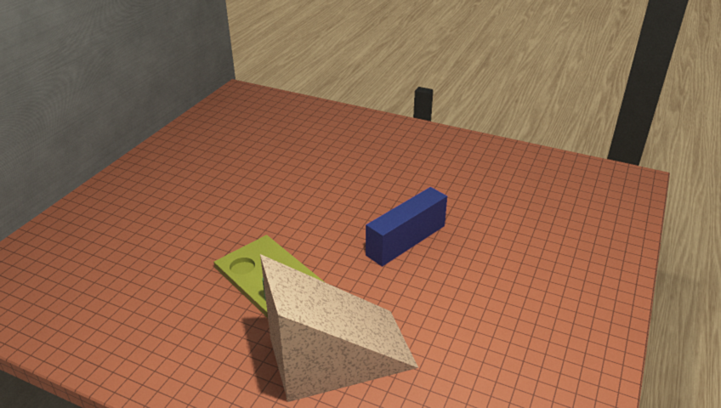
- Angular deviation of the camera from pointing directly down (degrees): 54
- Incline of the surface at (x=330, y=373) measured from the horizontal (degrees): 90
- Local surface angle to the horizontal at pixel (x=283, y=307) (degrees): 41
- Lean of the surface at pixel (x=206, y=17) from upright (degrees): 0
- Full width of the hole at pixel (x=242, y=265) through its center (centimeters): 3.4
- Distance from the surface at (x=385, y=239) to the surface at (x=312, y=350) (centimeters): 23.3
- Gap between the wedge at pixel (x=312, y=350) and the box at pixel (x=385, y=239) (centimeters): 8.4
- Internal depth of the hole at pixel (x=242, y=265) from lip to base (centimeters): 0.8
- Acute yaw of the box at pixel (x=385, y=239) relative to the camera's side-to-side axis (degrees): 43
